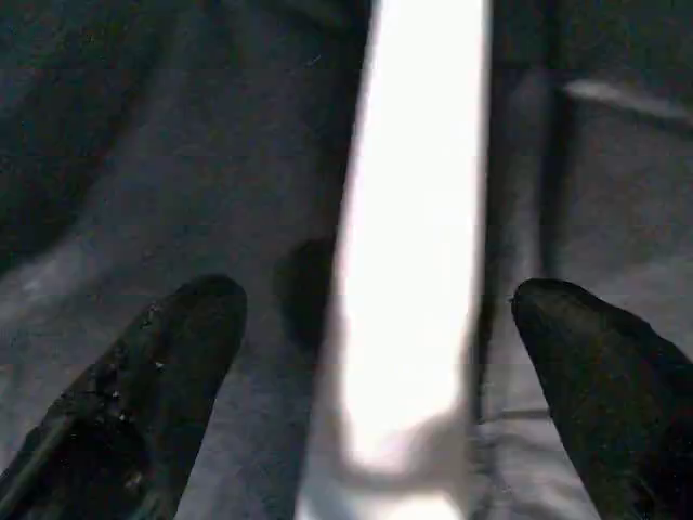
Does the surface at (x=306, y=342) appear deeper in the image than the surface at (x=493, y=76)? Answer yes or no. No
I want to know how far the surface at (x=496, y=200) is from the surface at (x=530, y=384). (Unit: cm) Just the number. 6.0
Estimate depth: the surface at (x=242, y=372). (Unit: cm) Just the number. 12.9
